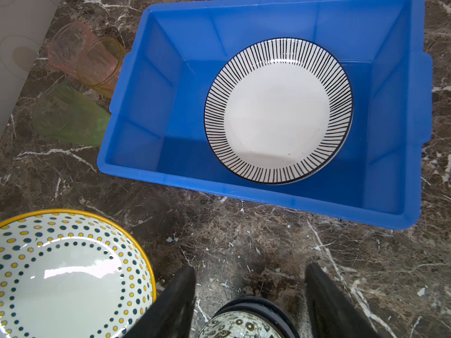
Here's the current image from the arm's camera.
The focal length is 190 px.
How far would the fingers have to move in a straight line to touch the blue plastic bin seen at <191, 35>, in inches? Format: JSON
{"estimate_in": 13.6}
how far should the hand go to the side and up or down to be in front of the black-and-white striped plate seen at <278, 110>
Report lengths in inches. Format: JSON Use signs: + is right and down.
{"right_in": 1.7, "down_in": -1.3}
Vertically, in the gripper's view, how far is the dotted yellow-rimmed plate seen at <67, 279> from the jaws' center line, in inches? Format: JSON Use signs: + is down.
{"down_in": 5.2}
teleop check: sideways distance from claw to the dotted yellow-rimmed plate seen at <67, 279>, in inches? Format: JSON Positive means right.
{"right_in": -8.8}
Distance the end effector must still advance to draw level with the black-and-white striped plate seen at <278, 110>, in inches? Format: JSON
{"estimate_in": 8.7}
find the forward offset of the dotted yellow-rimmed plate seen at <67, 279> from the fingertips along the approach axis
Report lengths in inches. Format: JSON
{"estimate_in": 3.5}
